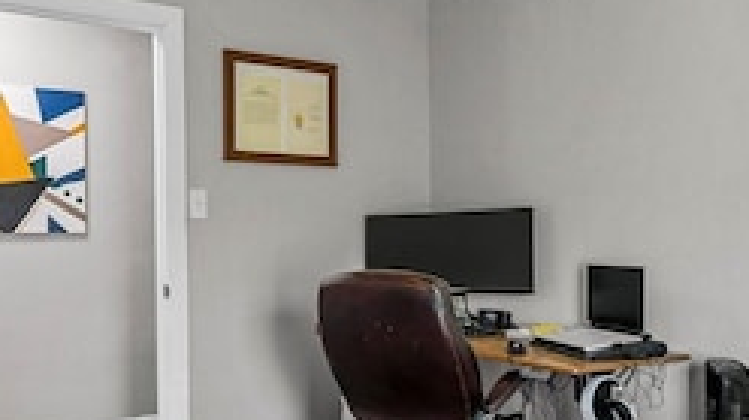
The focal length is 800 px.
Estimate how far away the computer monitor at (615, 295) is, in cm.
292.0
